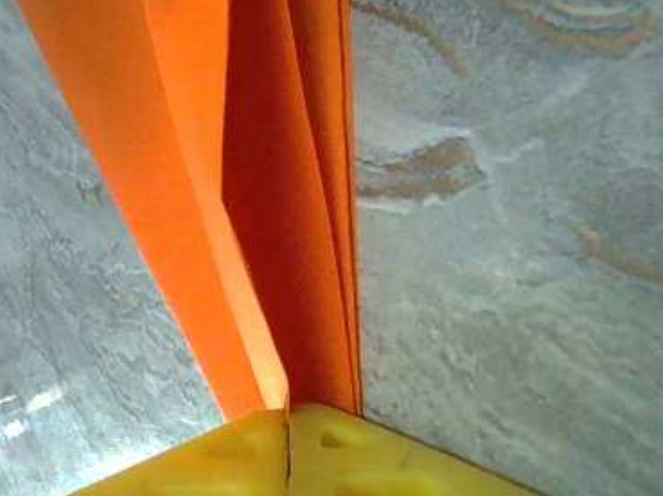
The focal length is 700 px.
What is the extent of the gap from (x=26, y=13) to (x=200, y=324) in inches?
3.09

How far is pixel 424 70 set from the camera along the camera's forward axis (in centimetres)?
7.1

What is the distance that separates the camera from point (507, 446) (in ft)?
0.25

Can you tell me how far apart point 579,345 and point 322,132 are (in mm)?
36

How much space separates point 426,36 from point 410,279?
2.7cm

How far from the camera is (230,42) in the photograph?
87 mm

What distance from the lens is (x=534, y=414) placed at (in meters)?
0.07

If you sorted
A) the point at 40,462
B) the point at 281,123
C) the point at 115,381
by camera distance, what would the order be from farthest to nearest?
the point at 40,462
the point at 115,381
the point at 281,123

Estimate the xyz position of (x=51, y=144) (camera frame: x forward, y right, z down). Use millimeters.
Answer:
(148, -61, -23)

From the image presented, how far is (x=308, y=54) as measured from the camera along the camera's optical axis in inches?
3.16

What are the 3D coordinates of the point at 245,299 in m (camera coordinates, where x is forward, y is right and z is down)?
(0.099, -0.012, 0.007)

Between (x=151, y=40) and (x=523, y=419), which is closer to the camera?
(x=523, y=419)

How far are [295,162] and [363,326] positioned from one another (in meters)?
0.02

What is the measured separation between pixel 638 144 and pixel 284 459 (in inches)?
1.88

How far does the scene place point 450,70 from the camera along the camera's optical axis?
0.226 ft

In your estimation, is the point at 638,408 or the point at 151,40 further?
the point at 151,40

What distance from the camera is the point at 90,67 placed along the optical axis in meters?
0.12

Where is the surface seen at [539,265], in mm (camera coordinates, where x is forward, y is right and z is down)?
(67, 19, 1)

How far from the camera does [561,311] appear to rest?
0.07 meters

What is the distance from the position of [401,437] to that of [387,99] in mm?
38

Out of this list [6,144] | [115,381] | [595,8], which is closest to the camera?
[595,8]

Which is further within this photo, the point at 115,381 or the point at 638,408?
the point at 115,381

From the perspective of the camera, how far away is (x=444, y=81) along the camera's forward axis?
0.229 ft
